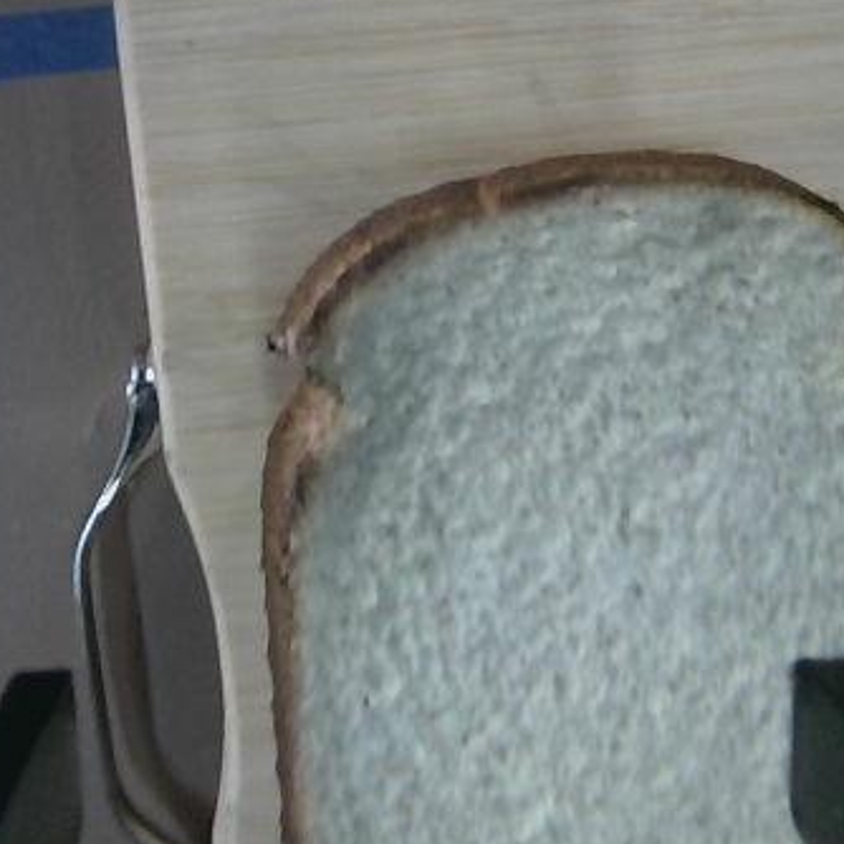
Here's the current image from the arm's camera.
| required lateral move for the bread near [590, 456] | right |
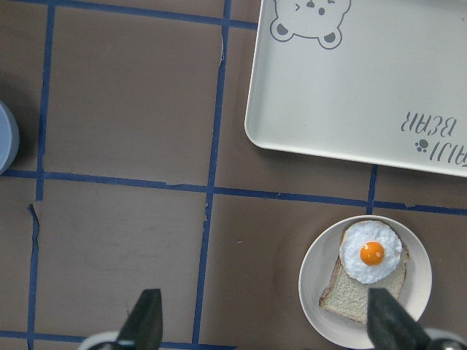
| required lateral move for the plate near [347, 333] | right |
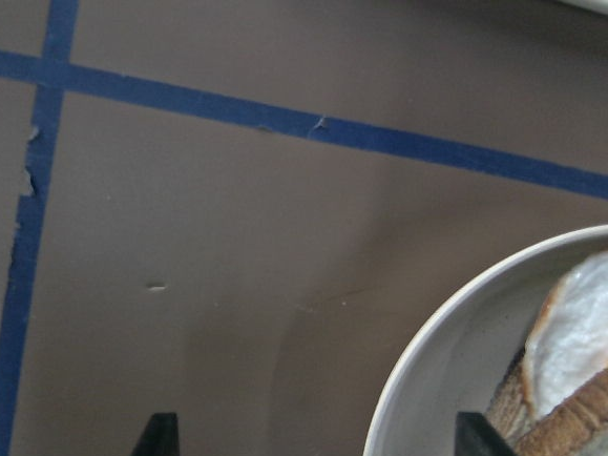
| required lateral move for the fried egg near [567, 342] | right |
